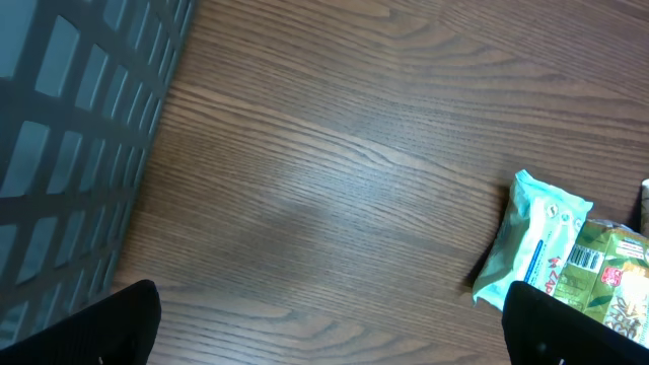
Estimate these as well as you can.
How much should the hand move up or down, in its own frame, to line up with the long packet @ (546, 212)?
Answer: Down by 0.074 meters.
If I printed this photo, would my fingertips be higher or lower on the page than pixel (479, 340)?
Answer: Higher.
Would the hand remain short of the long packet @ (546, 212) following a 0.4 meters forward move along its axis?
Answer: No.
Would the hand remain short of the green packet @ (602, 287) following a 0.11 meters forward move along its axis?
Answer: Yes.
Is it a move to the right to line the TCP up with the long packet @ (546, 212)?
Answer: Yes.
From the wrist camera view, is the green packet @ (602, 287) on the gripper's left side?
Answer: No.
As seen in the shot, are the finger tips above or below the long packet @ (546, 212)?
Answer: Below.
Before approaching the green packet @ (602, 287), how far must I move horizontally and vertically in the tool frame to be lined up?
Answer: Right by 0.248 meters; down by 0.140 meters.
